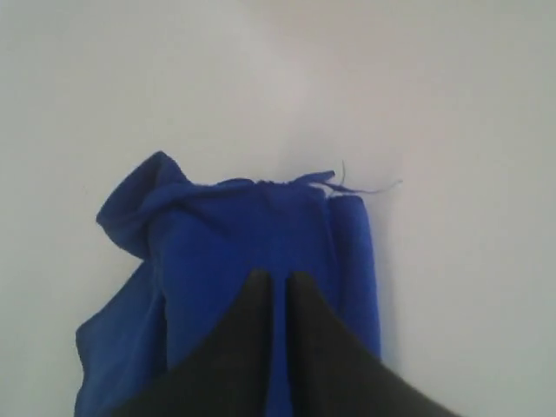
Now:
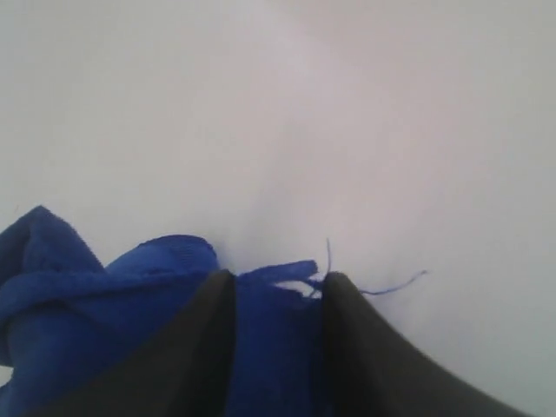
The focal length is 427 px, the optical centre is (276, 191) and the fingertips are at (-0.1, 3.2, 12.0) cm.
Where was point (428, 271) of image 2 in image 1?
[403, 178]
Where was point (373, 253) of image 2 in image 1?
[370, 171]
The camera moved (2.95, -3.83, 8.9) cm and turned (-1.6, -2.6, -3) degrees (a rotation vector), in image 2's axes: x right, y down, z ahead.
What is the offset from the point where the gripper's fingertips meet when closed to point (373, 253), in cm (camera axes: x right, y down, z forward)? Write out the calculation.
In image 1: (370, 171)
Lens distortion: small
With the camera's turn undone = (370, 171) rotated by (1.6, 2.6, 3) degrees = (392, 164)
Parallax in y = 164 - 253 = -89 px
Pixels from centre = 164 - 191 = -27 px
Depth = (focal length * move down - pixels from centre * move ahead) / parallax = (427 * (-3.83) - (-27) * 8.9) / (-89) = (-1635.41 - (-240.3)) / (-89) = -1395.11 / (-89) = 15.7 cm
Right of the camera = (x - centre x) * depth / focal length = (373 - 276) * 15.7 / 427 = 3.6 cm
Down from the camera = (y - centre y) * depth / focal length = (253 - 191) * 15.7 / 427 = 2.3 cm
From the fingertips = (right, down, depth) - fingertips = (3.6, 2.3, 15.7) - (-0.1, 3.2, 12.0) = (3.7, -0.9, 3.7) cm
Between the fingers? no
